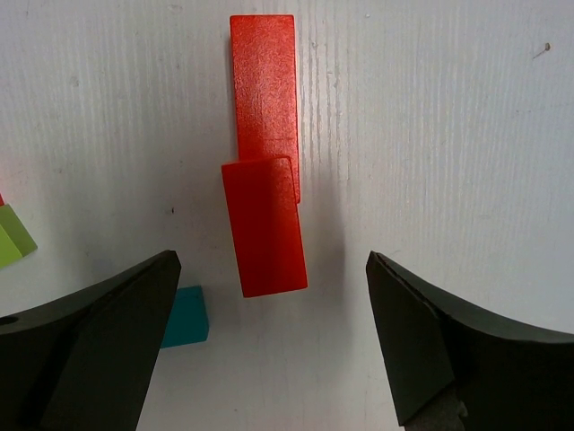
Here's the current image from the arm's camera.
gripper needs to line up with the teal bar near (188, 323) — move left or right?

Left.

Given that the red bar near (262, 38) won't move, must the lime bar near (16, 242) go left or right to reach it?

Right.

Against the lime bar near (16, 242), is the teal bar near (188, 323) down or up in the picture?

Down.

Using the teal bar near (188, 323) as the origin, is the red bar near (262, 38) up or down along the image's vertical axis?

Up.

